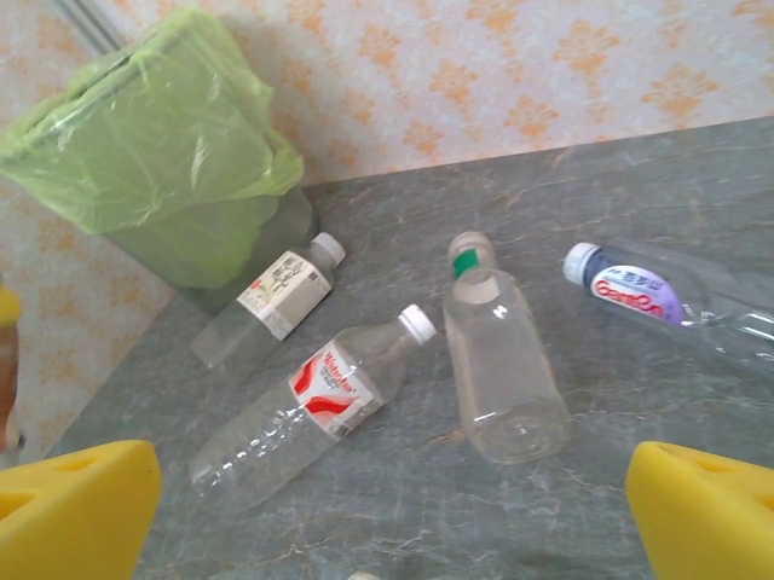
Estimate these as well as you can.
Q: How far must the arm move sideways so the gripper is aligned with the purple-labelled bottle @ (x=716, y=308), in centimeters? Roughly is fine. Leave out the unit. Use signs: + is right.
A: +19
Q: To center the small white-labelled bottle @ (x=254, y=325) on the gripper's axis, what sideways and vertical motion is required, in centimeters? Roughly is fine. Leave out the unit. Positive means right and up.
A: -14, -18
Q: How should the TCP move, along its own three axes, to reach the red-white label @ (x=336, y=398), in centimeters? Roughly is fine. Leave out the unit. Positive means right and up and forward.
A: -4, -16, +22
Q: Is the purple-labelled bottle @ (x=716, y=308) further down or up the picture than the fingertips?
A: up
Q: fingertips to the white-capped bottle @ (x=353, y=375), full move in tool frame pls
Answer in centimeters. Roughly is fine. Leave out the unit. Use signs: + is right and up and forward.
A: -3, -15, +23
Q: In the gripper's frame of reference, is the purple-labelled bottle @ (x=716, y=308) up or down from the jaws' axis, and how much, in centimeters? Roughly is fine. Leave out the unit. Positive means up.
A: -6
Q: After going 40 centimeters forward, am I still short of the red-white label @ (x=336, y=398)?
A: nope
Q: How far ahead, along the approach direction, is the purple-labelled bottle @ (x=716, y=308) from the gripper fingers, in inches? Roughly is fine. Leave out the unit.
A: 7
